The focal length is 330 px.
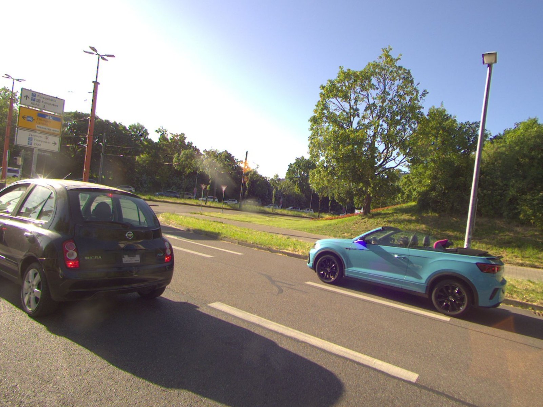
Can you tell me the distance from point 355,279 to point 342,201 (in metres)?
37.0

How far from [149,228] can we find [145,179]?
72.5m

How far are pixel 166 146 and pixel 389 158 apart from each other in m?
61.5

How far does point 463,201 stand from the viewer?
1948 centimetres

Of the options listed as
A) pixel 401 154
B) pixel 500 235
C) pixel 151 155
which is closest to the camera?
pixel 500 235

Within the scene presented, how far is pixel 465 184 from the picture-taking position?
1992 cm

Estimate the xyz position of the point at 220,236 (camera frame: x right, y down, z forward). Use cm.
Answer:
(-210, 132, 1391)

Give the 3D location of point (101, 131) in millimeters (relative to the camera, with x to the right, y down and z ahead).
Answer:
(-32451, -13278, 66476)

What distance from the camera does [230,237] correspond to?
1360cm

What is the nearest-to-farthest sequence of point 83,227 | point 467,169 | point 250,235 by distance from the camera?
1. point 83,227
2. point 250,235
3. point 467,169

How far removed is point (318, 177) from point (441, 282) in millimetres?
16471

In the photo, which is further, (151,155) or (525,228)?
(151,155)

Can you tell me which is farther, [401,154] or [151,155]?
[151,155]

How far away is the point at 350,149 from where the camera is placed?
63.6ft

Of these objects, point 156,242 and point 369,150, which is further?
point 369,150

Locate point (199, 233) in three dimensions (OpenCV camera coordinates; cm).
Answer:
(-311, 128, 1475)

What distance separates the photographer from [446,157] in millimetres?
19796

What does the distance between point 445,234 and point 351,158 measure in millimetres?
6591

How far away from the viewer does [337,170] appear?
799 inches

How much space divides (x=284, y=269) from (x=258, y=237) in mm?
6046

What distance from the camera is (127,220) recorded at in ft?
14.3

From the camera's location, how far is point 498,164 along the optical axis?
19.0 m

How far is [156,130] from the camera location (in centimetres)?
7707
